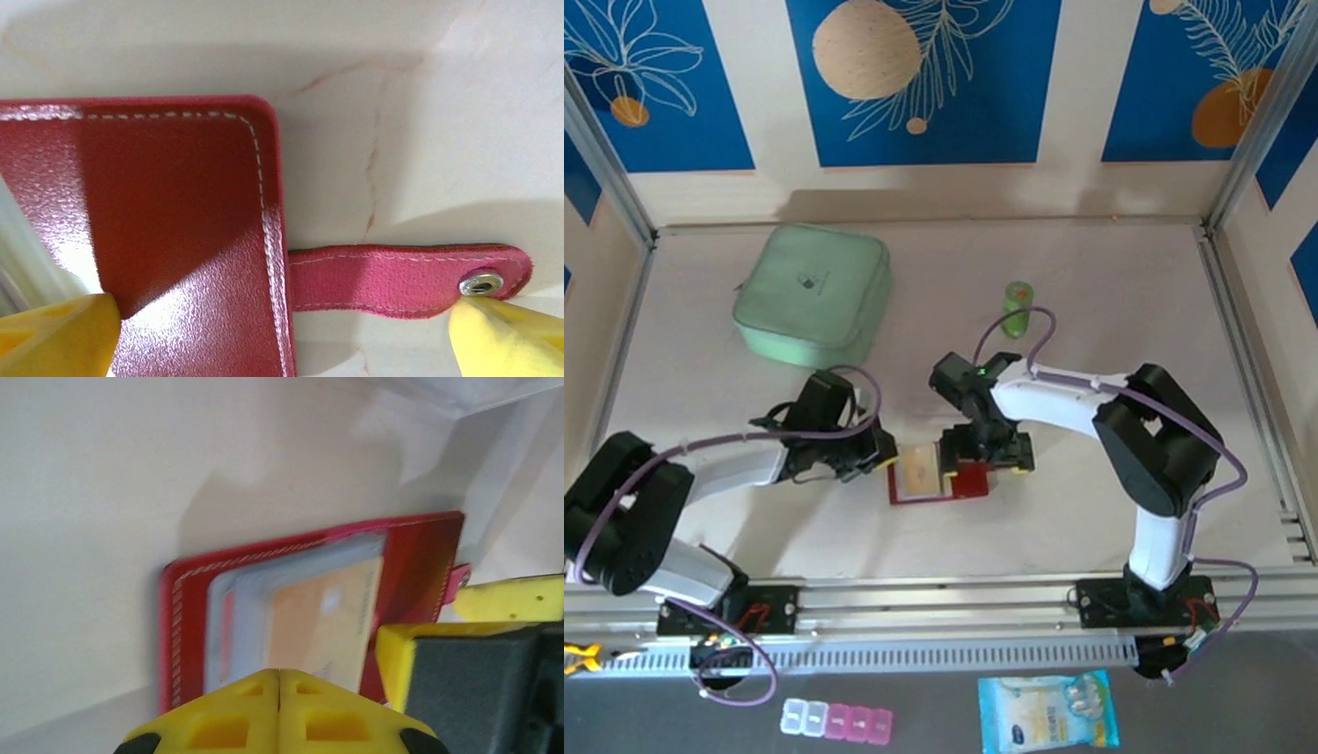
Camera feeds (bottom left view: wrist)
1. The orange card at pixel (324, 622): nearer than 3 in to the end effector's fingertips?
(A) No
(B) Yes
B
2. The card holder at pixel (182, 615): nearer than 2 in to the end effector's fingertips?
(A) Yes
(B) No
A
